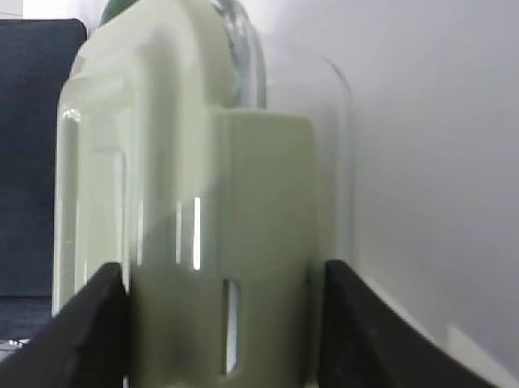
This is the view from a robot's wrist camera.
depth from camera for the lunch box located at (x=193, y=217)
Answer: 98 mm
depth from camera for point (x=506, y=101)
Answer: 108 mm
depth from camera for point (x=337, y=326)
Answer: 100 mm
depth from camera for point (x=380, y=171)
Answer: 139 mm
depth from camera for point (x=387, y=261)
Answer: 137 mm
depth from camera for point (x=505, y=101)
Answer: 109 mm
